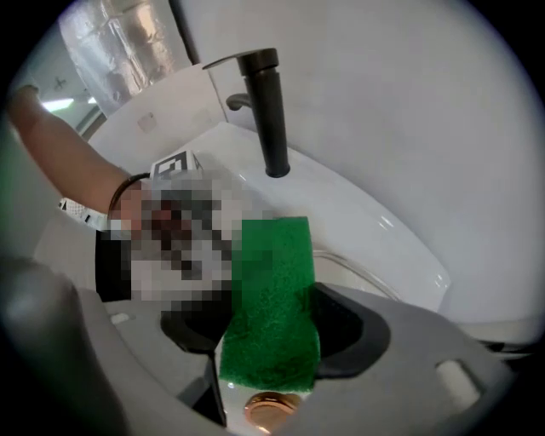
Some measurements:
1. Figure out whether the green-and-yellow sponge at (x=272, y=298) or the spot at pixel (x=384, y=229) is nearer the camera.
green-and-yellow sponge at (x=272, y=298)
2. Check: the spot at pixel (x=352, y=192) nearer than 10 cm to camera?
no
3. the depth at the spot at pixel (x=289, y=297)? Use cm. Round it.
8
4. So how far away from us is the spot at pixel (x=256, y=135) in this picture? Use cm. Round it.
28
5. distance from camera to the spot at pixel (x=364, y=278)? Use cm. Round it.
12
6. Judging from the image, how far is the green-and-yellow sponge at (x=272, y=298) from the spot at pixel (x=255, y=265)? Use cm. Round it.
3
